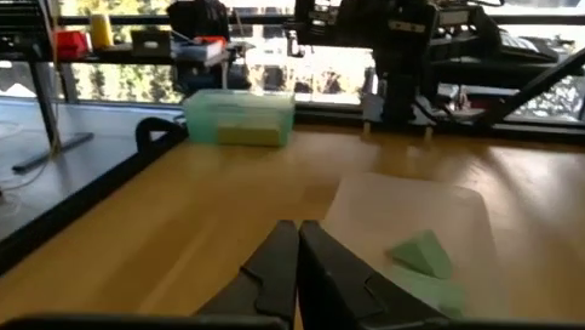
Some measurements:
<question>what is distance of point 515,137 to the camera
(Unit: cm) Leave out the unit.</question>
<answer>72.4</answer>
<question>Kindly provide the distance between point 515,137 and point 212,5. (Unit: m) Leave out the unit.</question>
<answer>2.735</answer>
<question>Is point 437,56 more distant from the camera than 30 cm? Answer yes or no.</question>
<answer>Yes</answer>
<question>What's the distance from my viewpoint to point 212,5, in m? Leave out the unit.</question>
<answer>2.978</answer>
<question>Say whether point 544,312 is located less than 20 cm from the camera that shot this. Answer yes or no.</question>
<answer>No</answer>
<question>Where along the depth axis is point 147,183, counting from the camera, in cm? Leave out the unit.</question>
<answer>53.0</answer>
